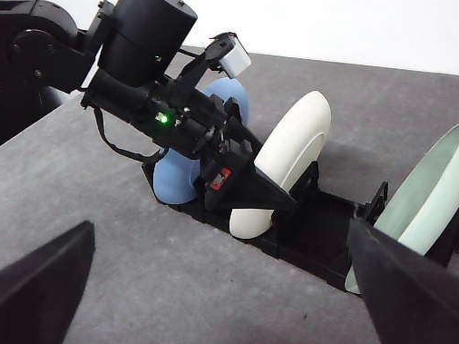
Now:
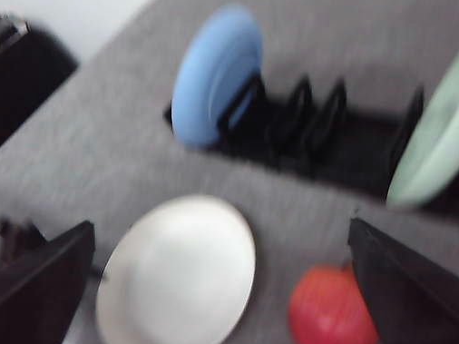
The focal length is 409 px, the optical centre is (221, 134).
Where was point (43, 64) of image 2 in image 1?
[23, 92]
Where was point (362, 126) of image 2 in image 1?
[329, 212]
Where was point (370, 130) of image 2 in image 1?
[336, 216]
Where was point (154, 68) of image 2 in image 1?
hidden
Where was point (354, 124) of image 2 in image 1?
[322, 208]
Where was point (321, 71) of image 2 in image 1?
hidden
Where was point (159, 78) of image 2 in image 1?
hidden
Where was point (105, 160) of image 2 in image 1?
[72, 201]
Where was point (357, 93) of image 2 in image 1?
[328, 178]
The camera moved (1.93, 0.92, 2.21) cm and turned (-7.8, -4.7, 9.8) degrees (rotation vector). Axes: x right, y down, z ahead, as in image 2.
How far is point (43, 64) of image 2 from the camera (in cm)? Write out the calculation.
In image 1: (23, 92)
Lens distortion: small
Without the rotation = (23, 92) rotated by (7.8, 4.7, -9.8) degrees = (51, 69)
Shift in x = 51 − 43 = 8 px, too small to triangulate
Estimated depth ≈ 170.9 cm
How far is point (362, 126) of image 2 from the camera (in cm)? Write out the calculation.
In image 1: (329, 212)
Lens distortion: small
Without the rotation = (329, 212) rotated by (7.8, 4.7, -9.8) degrees = (371, 134)
Shift in x = 371 − 362 = 9 px, too small to triangulate
Estimated depth ≈ 51.8 cm
